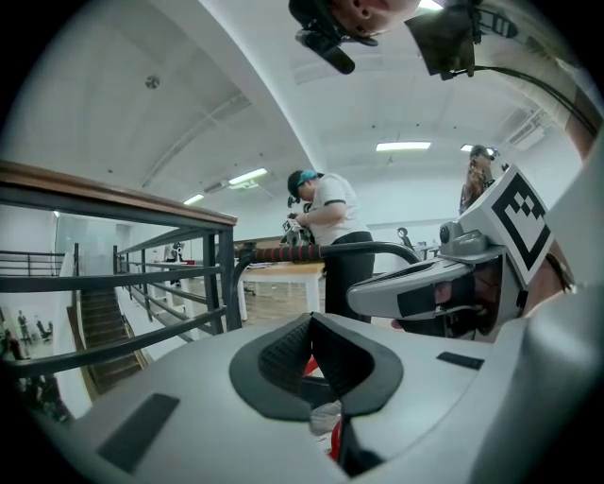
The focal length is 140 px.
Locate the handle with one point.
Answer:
[300,253]

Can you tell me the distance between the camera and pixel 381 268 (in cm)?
398.8

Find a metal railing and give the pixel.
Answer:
(142, 283)

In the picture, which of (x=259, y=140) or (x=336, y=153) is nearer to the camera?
(x=259, y=140)

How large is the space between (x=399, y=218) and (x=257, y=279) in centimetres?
432.6

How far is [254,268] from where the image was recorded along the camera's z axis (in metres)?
0.751

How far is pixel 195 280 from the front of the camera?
14.300ft

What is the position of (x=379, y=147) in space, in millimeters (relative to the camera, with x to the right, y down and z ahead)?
(1524, -2022, 2539)

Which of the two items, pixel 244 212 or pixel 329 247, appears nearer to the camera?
pixel 329 247

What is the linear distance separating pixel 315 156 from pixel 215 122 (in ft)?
7.113

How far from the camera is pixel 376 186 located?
3.971m

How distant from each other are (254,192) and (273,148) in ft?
7.031

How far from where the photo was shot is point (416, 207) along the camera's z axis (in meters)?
3.603

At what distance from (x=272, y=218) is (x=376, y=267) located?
3702 mm

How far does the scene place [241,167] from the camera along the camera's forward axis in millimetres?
3857

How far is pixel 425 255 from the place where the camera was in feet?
7.493

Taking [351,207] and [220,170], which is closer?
[351,207]

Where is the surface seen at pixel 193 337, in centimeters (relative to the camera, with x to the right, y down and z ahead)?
(-101.2, 83.5, 93.8)

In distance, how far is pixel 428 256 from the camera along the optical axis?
3.286 metres
